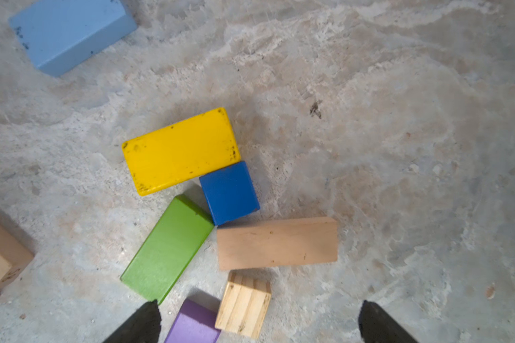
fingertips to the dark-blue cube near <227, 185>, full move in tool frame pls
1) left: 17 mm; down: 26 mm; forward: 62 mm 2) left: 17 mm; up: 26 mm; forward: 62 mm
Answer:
2
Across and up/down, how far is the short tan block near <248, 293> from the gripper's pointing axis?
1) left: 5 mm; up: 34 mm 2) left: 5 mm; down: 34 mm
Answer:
2
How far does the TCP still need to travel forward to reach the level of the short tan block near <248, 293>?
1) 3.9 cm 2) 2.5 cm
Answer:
1
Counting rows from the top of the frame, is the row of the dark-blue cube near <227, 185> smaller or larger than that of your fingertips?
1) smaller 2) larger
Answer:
1
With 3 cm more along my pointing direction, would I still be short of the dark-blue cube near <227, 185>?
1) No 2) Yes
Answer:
2
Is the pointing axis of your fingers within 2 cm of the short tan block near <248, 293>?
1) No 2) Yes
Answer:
1
